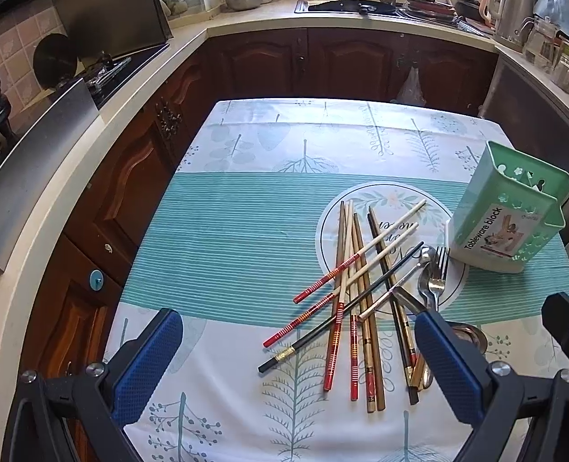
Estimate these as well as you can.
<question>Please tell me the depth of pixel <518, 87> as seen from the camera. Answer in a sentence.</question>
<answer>It's about 58.6 cm away.</answer>
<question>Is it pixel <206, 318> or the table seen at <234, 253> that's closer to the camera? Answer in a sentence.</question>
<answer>Pixel <206, 318> is closest.</answer>
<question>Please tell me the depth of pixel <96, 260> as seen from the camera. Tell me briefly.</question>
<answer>Somewhere near 40.8 cm.</answer>
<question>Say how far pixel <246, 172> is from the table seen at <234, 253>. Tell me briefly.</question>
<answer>Approximately 14.5 cm.</answer>
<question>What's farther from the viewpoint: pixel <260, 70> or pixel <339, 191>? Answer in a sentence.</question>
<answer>Pixel <260, 70> is the farther one.</answer>
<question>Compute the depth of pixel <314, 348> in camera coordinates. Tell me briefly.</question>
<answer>Around 26.3 cm.</answer>
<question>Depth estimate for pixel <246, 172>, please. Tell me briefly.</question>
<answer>About 42.0 cm.</answer>
